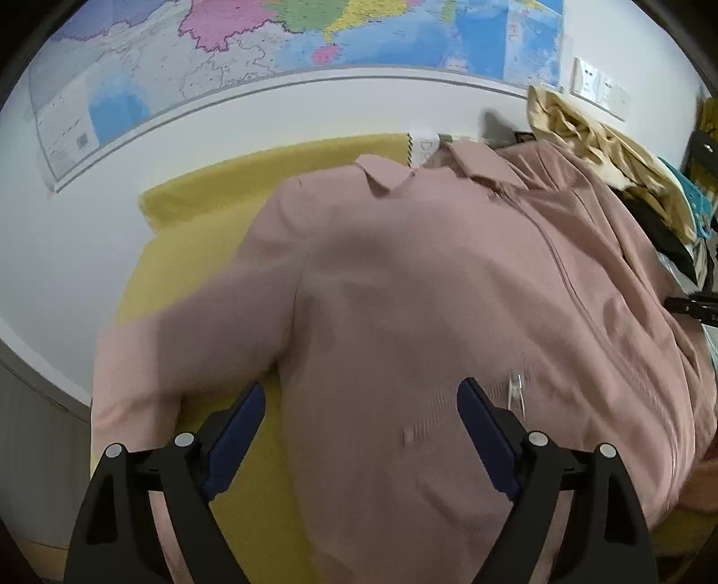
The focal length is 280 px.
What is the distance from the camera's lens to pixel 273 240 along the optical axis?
0.701ft

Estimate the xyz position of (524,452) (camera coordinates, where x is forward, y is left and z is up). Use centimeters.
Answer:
(6.2, -4.9, -4.3)

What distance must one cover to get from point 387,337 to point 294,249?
0.099 m

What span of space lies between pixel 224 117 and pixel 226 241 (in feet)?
0.562

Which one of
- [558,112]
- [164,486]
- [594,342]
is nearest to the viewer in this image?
[164,486]

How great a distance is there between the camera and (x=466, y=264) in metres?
0.203

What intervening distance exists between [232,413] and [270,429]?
4.35 inches

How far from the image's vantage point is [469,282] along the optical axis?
0.197 metres

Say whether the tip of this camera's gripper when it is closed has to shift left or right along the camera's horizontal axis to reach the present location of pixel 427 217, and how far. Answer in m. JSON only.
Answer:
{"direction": "right", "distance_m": 0.061}

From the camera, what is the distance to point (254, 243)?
8.52 inches

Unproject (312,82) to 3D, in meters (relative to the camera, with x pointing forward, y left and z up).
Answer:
(0.265, 0.057, 0.281)

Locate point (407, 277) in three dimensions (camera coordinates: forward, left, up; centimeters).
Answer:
(19.9, -3.7, 2.0)

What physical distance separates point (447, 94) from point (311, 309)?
0.365 m

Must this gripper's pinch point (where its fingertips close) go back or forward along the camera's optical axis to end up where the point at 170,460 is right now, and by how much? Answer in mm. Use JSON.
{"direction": "back", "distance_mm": 75}

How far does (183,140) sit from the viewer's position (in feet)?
0.898

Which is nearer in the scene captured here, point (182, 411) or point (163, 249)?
point (182, 411)

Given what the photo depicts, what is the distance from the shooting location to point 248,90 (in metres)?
0.251

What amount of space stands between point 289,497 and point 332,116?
1.361 ft

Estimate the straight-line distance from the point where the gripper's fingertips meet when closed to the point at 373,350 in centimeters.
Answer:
4.6

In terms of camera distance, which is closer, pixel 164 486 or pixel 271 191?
pixel 164 486

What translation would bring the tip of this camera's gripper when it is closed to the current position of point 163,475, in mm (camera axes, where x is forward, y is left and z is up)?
(-82, 51, -10)

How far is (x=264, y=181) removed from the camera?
1.154 feet

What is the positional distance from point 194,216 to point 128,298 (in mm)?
162

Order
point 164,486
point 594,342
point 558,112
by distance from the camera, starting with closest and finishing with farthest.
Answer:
point 164,486, point 594,342, point 558,112

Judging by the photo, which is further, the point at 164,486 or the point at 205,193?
the point at 205,193

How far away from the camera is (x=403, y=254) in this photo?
206mm

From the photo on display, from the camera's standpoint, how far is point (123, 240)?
35.0cm
